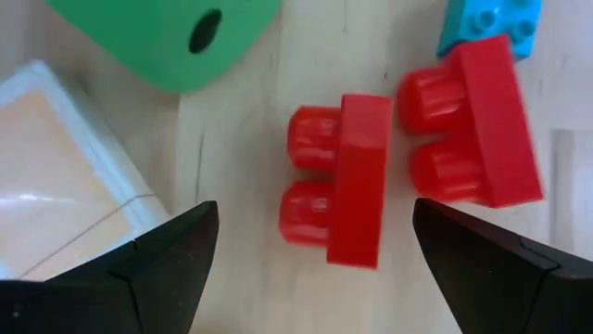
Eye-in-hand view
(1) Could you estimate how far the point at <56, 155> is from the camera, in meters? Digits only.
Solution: 0.124
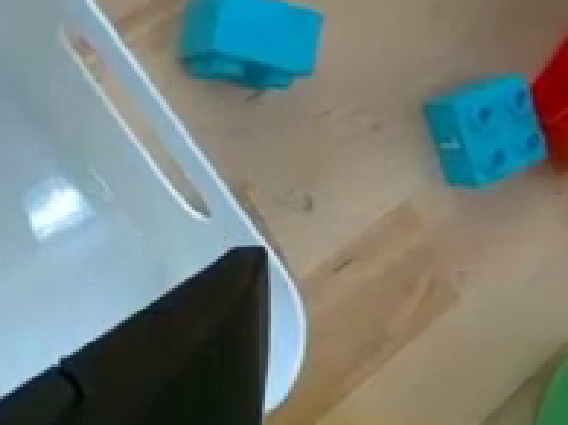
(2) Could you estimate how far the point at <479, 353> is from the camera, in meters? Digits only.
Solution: 0.345
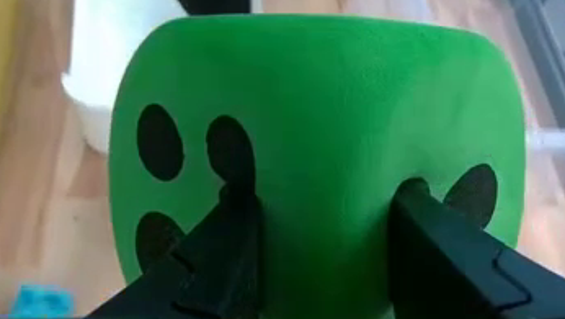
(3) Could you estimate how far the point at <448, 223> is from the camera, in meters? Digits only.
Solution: 0.085
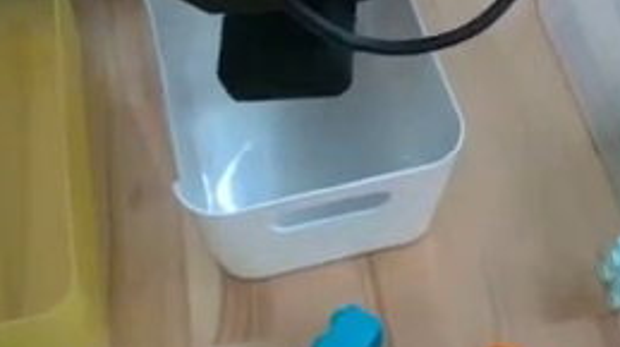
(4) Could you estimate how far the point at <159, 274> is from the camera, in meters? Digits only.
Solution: 0.425
